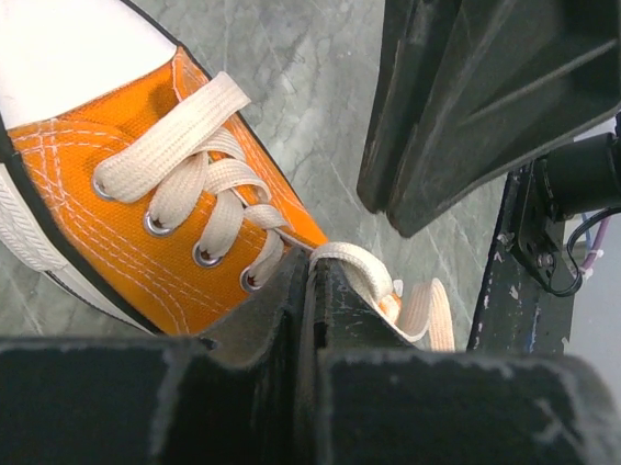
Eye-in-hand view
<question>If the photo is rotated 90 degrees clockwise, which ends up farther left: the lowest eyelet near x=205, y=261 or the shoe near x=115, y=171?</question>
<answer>the lowest eyelet</answer>
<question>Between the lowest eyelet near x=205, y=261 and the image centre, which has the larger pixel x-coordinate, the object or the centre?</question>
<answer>the centre</answer>
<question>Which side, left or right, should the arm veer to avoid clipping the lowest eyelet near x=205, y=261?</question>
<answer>right</answer>
